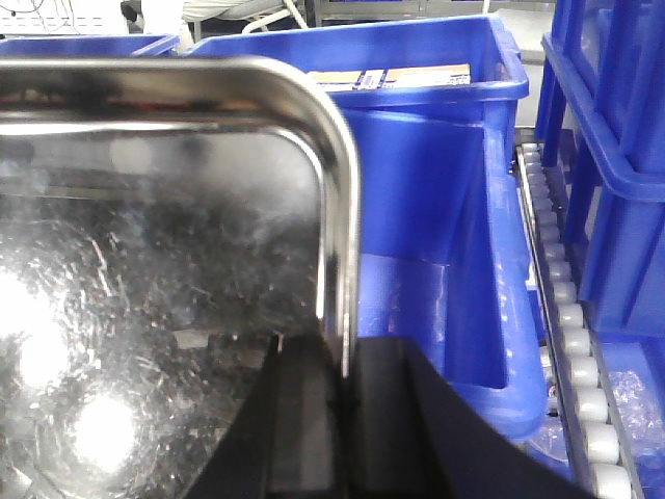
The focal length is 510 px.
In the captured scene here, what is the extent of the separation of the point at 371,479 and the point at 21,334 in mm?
141

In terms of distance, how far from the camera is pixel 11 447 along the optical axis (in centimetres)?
17.4

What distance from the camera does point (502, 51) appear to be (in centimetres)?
54.6

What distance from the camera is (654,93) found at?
360mm

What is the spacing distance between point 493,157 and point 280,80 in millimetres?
356

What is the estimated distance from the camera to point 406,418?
9.0 centimetres

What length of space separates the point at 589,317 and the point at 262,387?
0.471 meters

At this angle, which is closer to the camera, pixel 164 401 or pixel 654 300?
pixel 164 401

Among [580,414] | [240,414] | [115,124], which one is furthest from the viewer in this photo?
[580,414]

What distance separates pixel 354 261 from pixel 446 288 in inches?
18.30

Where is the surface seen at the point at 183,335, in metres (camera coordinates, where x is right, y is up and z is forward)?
(-0.047, -0.031, 0.162)

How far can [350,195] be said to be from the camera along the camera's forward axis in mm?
131

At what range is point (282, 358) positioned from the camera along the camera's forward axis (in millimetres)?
109

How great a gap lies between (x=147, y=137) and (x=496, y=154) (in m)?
0.365

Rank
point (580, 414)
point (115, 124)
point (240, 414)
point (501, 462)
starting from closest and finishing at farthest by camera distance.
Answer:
point (501, 462), point (240, 414), point (115, 124), point (580, 414)

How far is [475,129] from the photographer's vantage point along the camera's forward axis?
0.485m

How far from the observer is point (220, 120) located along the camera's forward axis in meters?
0.142

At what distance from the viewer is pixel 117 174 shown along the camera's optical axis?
0.154 metres

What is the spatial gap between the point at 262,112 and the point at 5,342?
0.358 ft

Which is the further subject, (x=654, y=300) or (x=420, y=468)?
(x=654, y=300)

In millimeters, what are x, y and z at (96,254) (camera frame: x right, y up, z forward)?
(-74, -6, 162)

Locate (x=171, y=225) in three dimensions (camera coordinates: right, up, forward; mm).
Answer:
(-49, 3, 156)

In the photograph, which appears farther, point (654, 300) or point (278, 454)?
point (654, 300)
